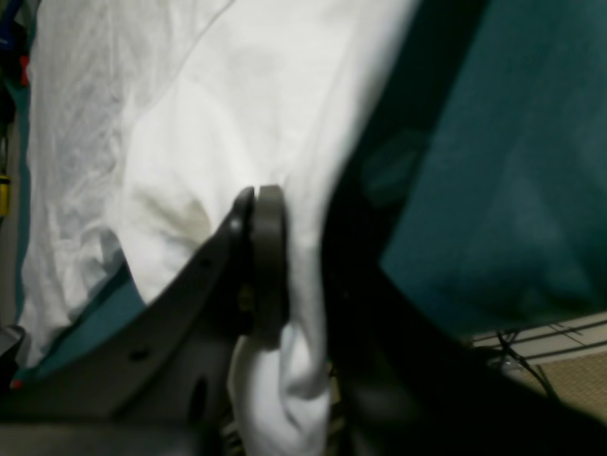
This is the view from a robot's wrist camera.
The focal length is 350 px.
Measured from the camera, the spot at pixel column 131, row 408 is 46 millimetres away.
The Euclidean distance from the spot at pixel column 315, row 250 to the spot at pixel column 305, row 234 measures 5 millimetres.
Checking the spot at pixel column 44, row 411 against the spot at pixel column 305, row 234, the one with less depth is the spot at pixel column 44, row 411.
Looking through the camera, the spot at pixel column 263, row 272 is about 88 millimetres away.
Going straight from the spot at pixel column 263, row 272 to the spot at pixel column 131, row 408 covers 46 millimetres.
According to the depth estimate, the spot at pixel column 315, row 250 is 90 millimetres from the camera.
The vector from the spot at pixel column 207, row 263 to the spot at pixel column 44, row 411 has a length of 43 millimetres.
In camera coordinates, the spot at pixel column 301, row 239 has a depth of 91 millimetres.
